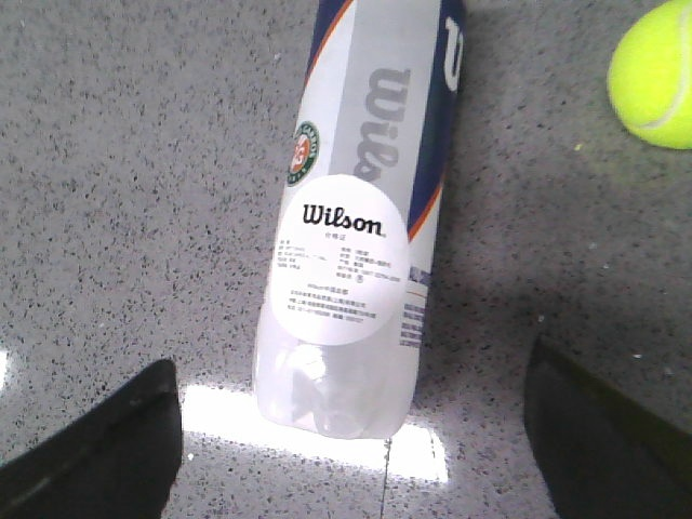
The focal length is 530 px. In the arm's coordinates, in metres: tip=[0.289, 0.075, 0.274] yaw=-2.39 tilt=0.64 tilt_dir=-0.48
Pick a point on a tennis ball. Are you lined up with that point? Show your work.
Tennis ball: pixel (650, 75)
Going straight down, the gripper lands at: (409, 384)
Offset right in the image: about 0.099 m
Offset up in the image: about 0.113 m
Image right, in the arm's axes = (cos(yaw), sin(yaw)) = (cos(-2.39), sin(-2.39)) = (-0.731, -0.683)
Image up, in the arm's axes = (-sin(yaw), cos(yaw)) = (0.683, -0.731)
Move = offset right * image right + offset up * image up = 0.099 * (-0.731, -0.683) + 0.113 * (0.683, -0.731) = (0.005, -0.150) m
Target = tip + move = (0.289, 0.075) + (0.005, -0.150) = (0.294, -0.075) m
Distance to move = sqrt(0.005^2 + (-0.150)^2) = 0.150 m
Lined up (within 0.02 m)? 0.150 >= 0.02, so no
